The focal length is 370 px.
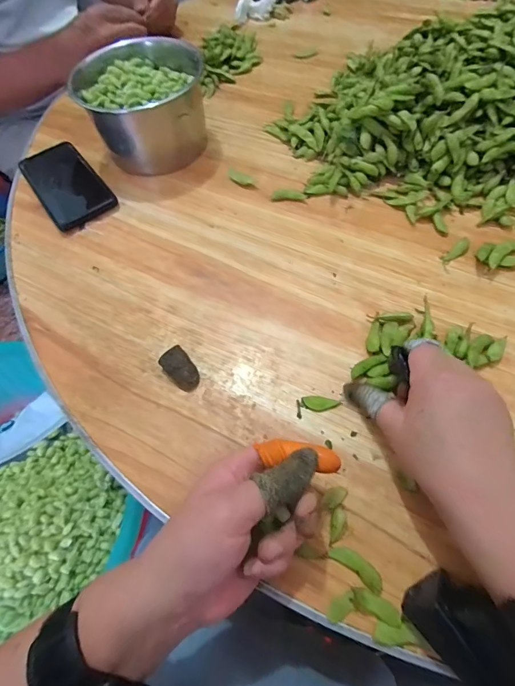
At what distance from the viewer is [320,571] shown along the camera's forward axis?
0.856ft

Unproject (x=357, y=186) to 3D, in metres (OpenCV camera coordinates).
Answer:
(0.115, -0.180, 0.430)

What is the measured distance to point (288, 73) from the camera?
0.584m

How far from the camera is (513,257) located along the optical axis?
36.3 centimetres

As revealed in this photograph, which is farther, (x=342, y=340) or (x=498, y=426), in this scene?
(x=342, y=340)

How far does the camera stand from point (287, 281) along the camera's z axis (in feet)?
1.254

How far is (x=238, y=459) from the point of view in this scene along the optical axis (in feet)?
0.812

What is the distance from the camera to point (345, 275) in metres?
0.380

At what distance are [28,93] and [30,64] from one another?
5.4 cm

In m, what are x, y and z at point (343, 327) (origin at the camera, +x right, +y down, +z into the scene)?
(0.081, -0.015, 0.354)

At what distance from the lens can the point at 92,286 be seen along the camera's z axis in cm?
39.9

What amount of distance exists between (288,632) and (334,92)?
659 mm

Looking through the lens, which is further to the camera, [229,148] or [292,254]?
[229,148]

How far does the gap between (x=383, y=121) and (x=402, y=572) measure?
0.435m

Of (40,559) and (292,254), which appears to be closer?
(292,254)

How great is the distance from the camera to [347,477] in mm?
289

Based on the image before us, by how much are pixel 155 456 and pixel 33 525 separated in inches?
11.28

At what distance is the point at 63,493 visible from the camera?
49.8 cm

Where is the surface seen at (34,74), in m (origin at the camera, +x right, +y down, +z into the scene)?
(-0.424, -0.510, 0.711)

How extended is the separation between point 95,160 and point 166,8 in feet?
1.048

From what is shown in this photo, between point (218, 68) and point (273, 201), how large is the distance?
0.303m

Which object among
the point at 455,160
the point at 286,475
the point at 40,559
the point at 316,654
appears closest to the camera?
the point at 286,475

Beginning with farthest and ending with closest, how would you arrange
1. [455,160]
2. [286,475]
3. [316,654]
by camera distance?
[455,160] > [316,654] > [286,475]
